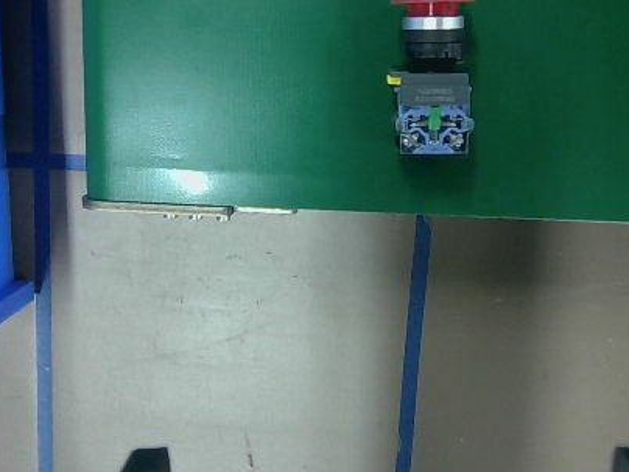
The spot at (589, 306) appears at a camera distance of 0.45 m.
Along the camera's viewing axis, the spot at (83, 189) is 0.46 m out.
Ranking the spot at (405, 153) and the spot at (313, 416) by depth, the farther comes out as the spot at (313, 416).
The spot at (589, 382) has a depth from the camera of 0.47 m.
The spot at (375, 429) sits 0.48 m from the camera.
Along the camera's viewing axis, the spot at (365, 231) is 0.45 m out.
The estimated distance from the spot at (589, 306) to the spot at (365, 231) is 0.15 m.
